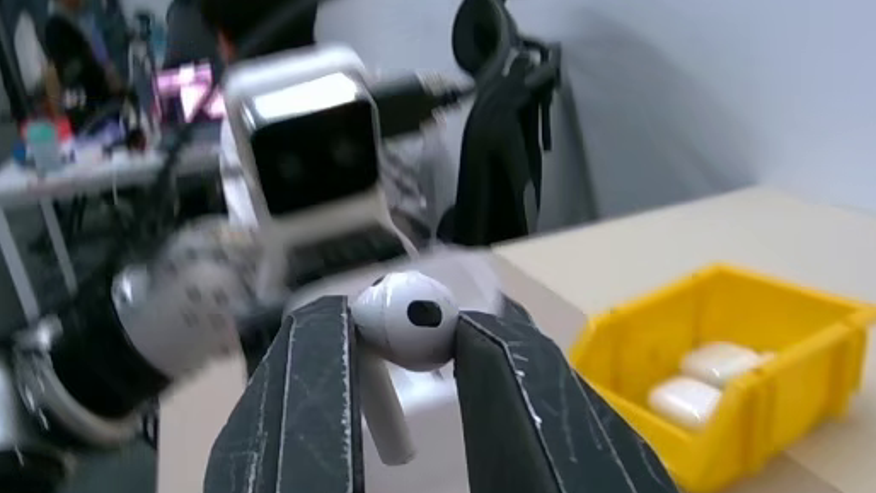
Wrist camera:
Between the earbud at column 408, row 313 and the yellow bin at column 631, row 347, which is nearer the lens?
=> The earbud, by the look of it.
